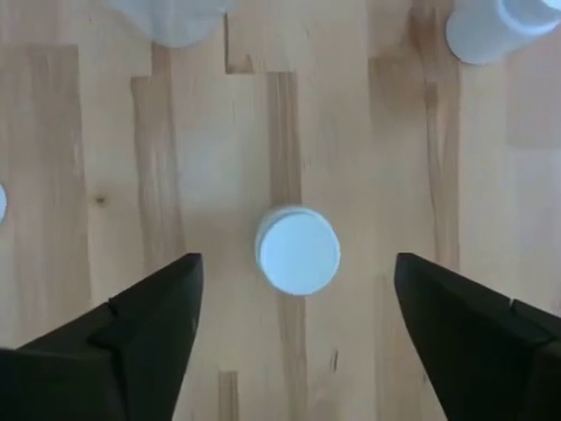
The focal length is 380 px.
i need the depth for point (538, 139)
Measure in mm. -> 245 mm
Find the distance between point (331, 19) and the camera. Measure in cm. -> 23.2 cm
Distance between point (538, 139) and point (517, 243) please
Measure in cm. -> 6.8 cm
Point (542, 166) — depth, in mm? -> 246 mm
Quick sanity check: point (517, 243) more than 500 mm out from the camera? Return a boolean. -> False
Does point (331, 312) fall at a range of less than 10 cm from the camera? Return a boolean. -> False
